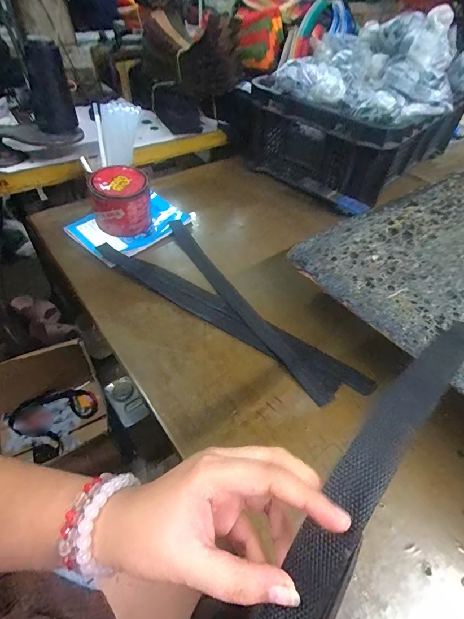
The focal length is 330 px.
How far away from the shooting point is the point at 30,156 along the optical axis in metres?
0.723

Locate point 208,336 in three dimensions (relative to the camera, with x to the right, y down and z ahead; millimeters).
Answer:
(-36, 42, 499)

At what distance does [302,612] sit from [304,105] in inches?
32.75

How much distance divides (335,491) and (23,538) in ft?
0.713

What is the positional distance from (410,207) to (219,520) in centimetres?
57.6

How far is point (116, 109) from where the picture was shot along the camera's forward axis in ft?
2.013

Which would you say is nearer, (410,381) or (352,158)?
(410,381)

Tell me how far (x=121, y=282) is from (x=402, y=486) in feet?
1.625

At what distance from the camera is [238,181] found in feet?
2.797

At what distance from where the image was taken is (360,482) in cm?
17.6

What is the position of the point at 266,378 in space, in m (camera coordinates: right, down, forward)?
(0.048, 0.095, 0.456)

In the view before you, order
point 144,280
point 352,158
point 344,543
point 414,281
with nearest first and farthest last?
point 344,543 → point 414,281 → point 144,280 → point 352,158

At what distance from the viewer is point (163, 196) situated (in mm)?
808

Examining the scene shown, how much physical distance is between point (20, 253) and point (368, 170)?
5.653 ft

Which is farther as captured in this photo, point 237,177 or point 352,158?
point 237,177

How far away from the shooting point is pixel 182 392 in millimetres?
429

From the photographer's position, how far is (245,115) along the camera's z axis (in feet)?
2.821

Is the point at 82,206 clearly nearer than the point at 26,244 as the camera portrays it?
Yes

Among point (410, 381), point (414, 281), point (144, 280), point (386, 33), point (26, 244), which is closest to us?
point (410, 381)

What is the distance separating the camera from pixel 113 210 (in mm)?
597

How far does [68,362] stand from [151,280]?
711 mm

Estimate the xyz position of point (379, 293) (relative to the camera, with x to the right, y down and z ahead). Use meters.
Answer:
(0.190, -0.020, 0.422)

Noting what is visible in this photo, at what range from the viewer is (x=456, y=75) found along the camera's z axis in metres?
0.774
